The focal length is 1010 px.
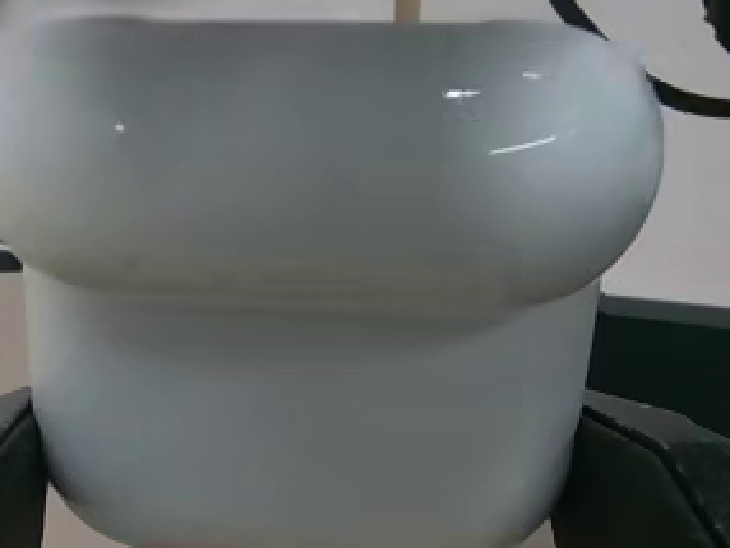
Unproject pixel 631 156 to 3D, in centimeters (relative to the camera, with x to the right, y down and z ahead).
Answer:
(1.9, -0.8, 7.6)

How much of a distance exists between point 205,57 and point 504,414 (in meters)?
0.037

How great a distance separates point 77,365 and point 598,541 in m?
0.047

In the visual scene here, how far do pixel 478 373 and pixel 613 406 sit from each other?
16 mm

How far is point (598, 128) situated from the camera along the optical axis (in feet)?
0.245

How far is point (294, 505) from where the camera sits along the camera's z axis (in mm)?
88

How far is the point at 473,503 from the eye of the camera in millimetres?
87

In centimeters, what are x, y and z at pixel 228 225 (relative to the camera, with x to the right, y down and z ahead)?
(-1.0, -0.3, 7.3)

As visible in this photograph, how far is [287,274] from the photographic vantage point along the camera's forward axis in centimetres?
7.5

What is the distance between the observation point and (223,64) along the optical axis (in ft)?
0.238

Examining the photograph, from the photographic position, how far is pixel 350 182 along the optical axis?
0.235ft

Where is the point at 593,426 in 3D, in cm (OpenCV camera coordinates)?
(1.9, 1.3, 9.0)

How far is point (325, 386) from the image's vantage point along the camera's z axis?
8.4 centimetres

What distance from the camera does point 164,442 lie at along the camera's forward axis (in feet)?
0.283

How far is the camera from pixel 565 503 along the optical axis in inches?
3.73

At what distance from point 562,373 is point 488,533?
0.61 inches
